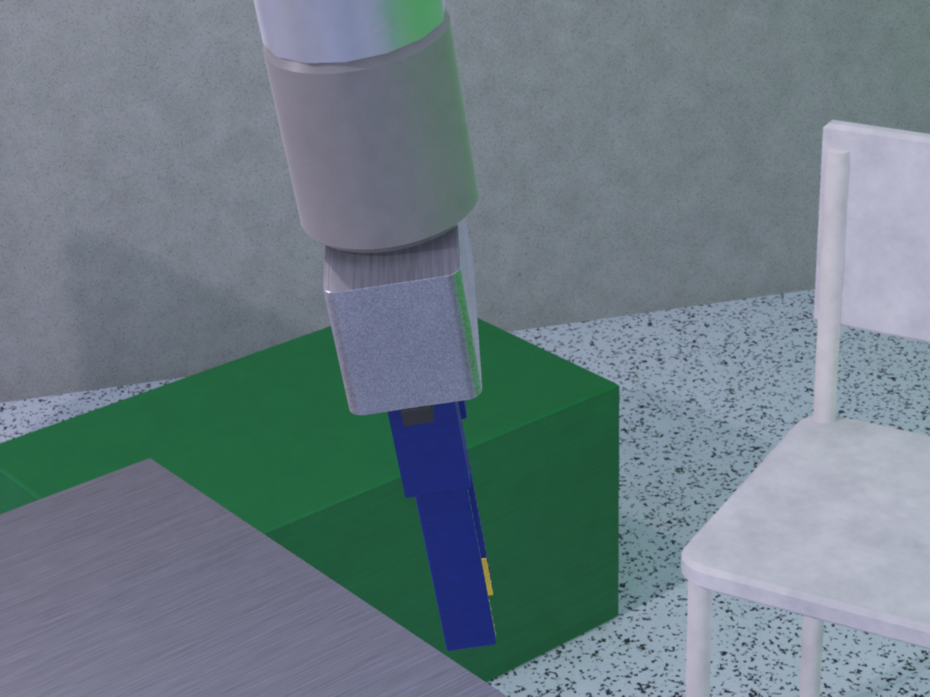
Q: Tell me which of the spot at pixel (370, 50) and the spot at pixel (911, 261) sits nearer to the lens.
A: The spot at pixel (370, 50).
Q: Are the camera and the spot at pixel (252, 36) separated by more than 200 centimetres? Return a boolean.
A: True
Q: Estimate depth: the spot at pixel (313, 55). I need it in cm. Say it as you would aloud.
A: Sixty centimetres.
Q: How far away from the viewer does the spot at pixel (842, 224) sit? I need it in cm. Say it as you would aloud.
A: Two hundred forty-five centimetres.
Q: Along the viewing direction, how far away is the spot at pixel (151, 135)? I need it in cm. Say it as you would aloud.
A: Three hundred fifty-eight centimetres.
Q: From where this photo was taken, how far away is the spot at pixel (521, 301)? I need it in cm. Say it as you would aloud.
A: Three hundred ninety-one centimetres.
